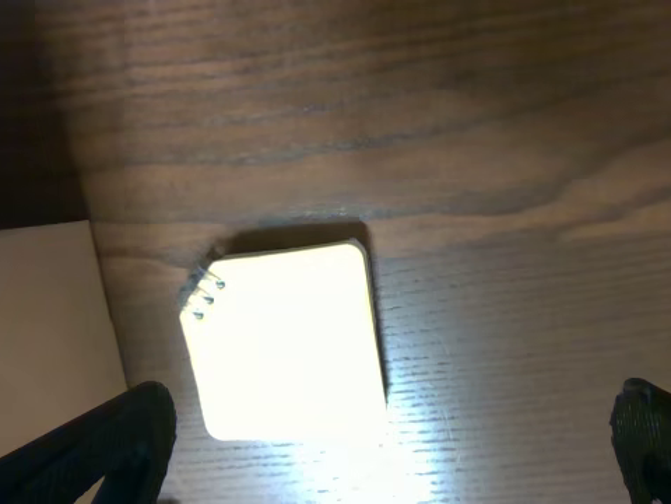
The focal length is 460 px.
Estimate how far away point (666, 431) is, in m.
0.076
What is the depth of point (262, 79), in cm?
18.1
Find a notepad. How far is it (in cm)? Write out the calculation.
Pixel: (276, 317)
Edges: (191, 363), (376, 340)
Size in the image = sqrt((376 - 191)^2 + (363 - 340)^2) = 186 px
Actual size ≈ 7.9 cm
Distance from the camera = focal length * actual size / size in the image = 460 * 7.9 / 186 = 19.5 cm
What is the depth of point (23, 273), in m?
0.154
